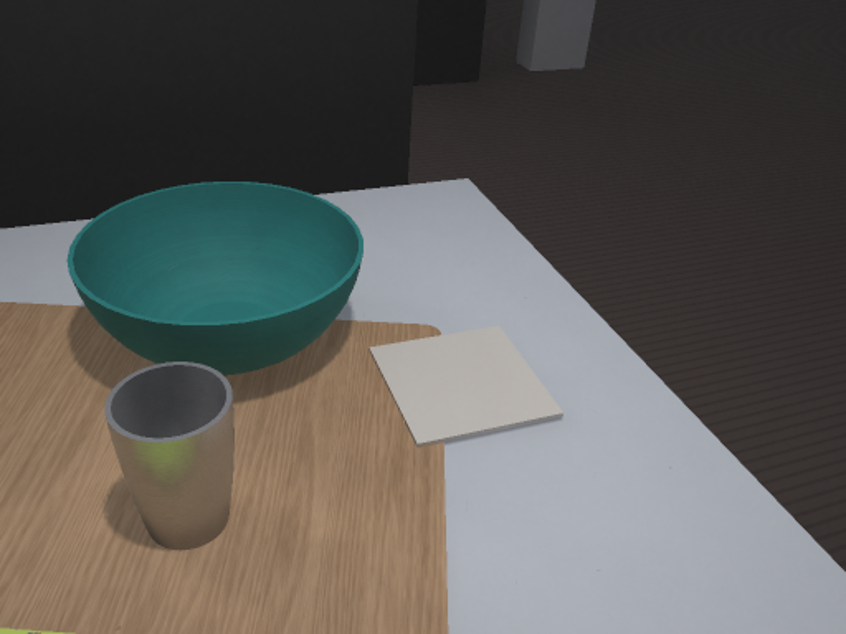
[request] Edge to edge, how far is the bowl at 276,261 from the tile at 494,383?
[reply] 3.1 cm
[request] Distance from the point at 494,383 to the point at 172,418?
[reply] 19.0 cm
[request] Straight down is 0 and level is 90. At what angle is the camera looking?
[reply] 55 degrees
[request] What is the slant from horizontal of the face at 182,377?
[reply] 89 degrees
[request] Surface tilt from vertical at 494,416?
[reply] 90 degrees
